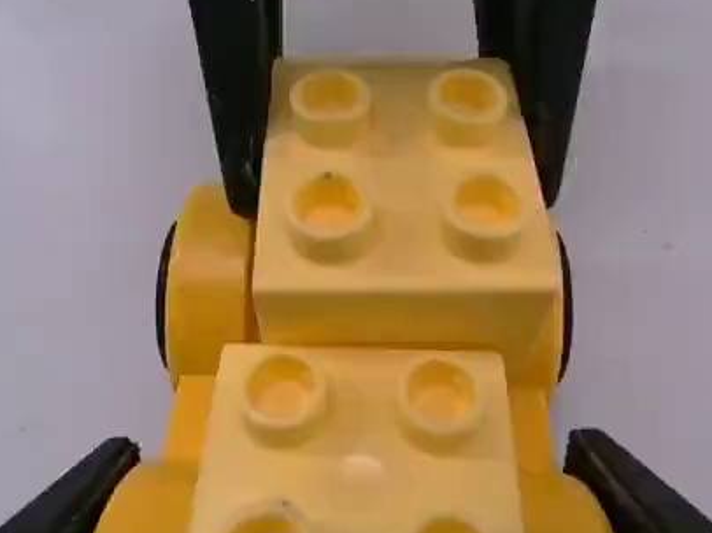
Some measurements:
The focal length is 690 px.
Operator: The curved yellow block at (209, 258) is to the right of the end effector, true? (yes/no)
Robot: No.
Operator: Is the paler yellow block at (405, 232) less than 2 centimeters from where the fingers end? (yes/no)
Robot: No.
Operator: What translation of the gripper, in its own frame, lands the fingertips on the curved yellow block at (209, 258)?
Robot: Left 2.0 centimeters, then up 2.8 centimeters, then forward 1.2 centimeters.
